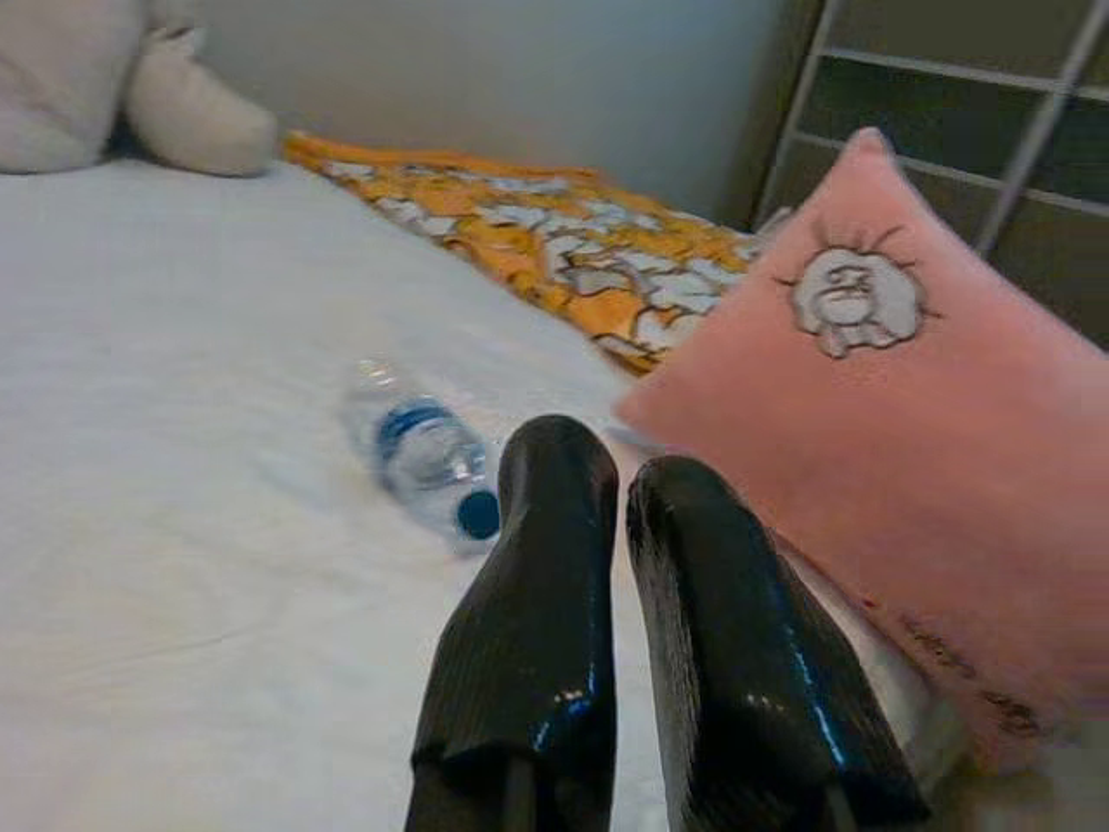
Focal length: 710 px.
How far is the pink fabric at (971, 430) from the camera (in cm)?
45.1
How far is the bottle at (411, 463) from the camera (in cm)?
47.6
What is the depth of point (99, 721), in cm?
29.6
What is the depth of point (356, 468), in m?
0.488
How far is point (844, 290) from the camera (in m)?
0.469
